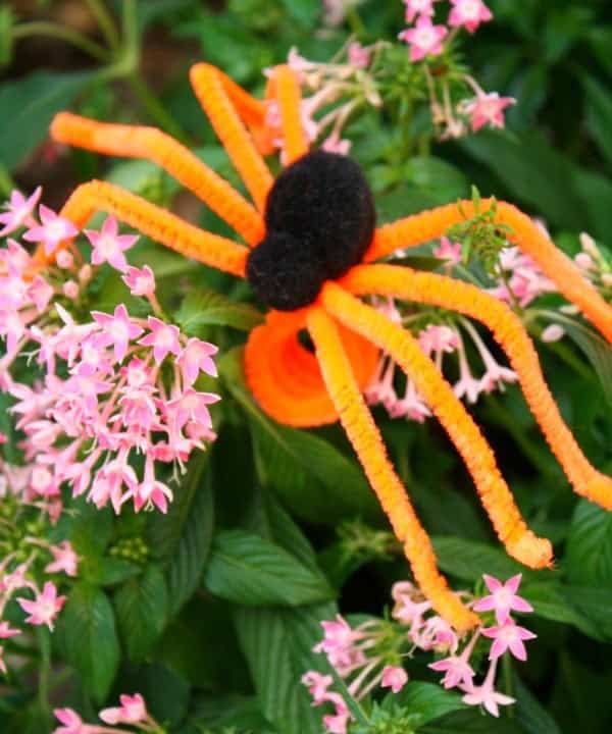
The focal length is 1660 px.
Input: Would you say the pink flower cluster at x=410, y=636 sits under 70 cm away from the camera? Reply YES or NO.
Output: YES.
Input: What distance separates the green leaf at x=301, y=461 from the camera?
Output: 46.1 cm.
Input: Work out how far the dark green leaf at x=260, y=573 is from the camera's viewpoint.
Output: 44.8 cm.
